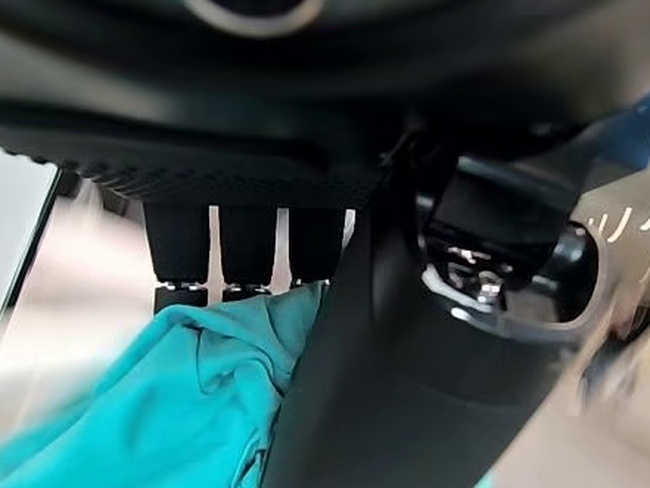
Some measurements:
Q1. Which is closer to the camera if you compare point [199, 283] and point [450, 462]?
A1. point [450, 462]

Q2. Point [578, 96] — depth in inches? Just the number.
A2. 2.2

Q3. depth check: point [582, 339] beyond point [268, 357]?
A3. No.

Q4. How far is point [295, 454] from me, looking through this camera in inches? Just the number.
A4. 2.8

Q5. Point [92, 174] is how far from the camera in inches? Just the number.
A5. 2.9

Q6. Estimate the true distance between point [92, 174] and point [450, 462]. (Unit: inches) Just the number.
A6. 2.8

